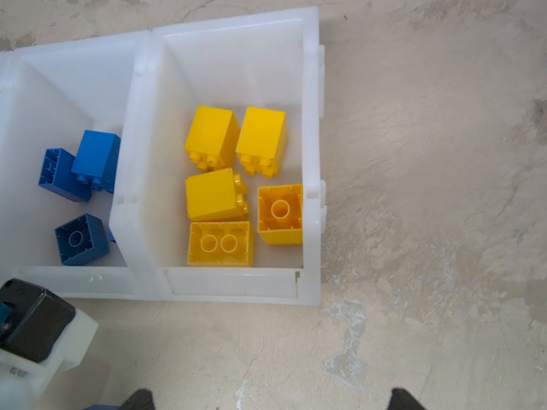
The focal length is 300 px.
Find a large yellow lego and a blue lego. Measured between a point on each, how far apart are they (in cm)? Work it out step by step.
Large yellow lego: at (215, 190), depth ≈ 22.9 cm
Blue lego: at (80, 236), depth ≈ 26.1 cm
Offset across the image ≈ 12.8 cm
Depth offset = 26.1 - 22.9 = 3.2 cm
Straight-line distance = sqrt(offset across the image^2 + depth offset^2) = sqrt(12.8^2 + 3.2^2) = 13.2 cm
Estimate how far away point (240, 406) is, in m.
0.224
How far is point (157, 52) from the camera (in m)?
0.212
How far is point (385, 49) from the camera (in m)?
0.271
